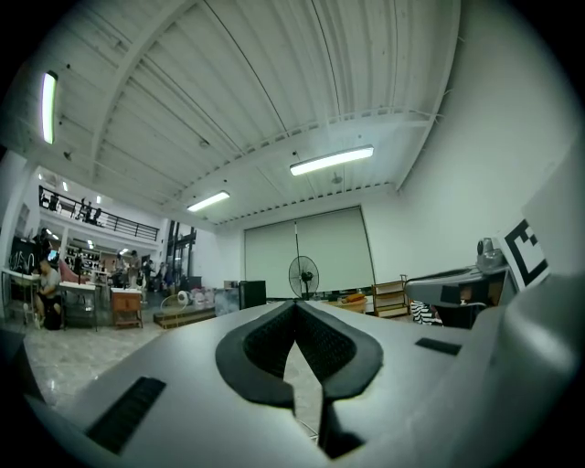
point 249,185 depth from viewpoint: 2563 millimeters
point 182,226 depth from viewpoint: 4979 millimeters
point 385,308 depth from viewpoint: 2244 millimeters
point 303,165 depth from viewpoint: 1734 millimeters
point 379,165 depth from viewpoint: 2224 millimeters
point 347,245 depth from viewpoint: 3120 millimeters
